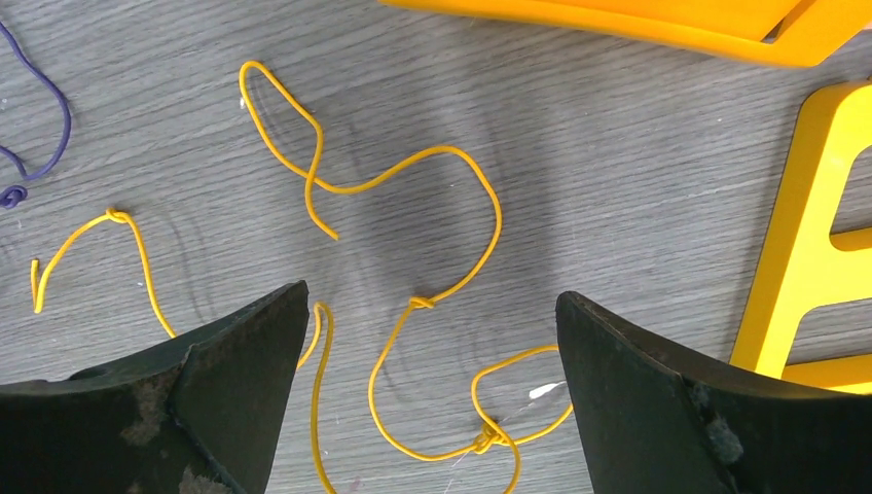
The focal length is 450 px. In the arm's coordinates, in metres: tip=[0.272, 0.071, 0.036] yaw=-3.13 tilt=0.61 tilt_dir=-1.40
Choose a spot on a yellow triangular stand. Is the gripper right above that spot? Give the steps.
Yellow triangular stand: at (815, 262)
Where the gripper would land: (438, 272)
Gap right in the image: about 0.127 m
Gap up in the image: about 0.014 m
Image right, in the arm's axes = (cos(yaw), sin(yaw)) = (cos(-3.13), sin(-3.13)) = (-1.000, -0.012)
Image up, in the arm's axes = (-sin(yaw), cos(yaw)) = (0.012, -1.000)
Move = gap right * image right + gap up * image up = 0.127 * (-1.000, -0.012) + 0.014 * (0.012, -1.000) = (-0.127, -0.016) m
Target = tip + move = (0.272, 0.071) + (-0.127, -0.016) = (0.145, 0.055) m
Length of the move = sqrt((-0.127)^2 + (-0.016)^2) = 0.128 m
Lined up (within 0.02 m)? 0.128 >= 0.02, so no
